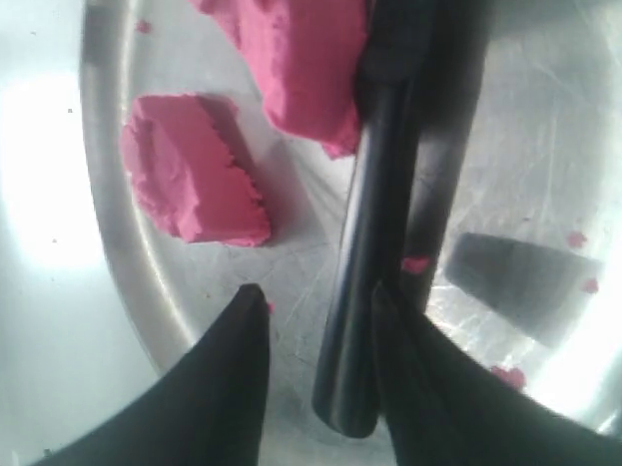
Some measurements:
Depth check: is the surface at (464, 362) in front of the surface at (312, 303) from the camera's point of view?
A) Yes
B) No
A) Yes
Give me the range from the camera to the surface at (309, 358).
A) 444 mm
B) 110 mm
C) 278 mm
D) 175 mm
D) 175 mm
How much distance separates the camera from the surface at (145, 88)?
A) 1058 mm
B) 222 mm
C) 485 mm
B) 222 mm
What is the distance between the camera and the surface at (25, 72)?
A) 103 mm
B) 182 mm
C) 322 mm
D) 58 mm
C) 322 mm
Pick the farther one: the surface at (119, 202) or the surface at (96, 270).
A) the surface at (96, 270)
B) the surface at (119, 202)
A) the surface at (96, 270)
How much is the distance from the surface at (312, 303) to the surface at (119, 202)?
A) 78 mm
B) 126 mm
B) 126 mm
Roughly how far is the surface at (96, 270) from the surface at (464, 362) in the actual scene?
A) 253 mm
B) 156 mm
A) 253 mm
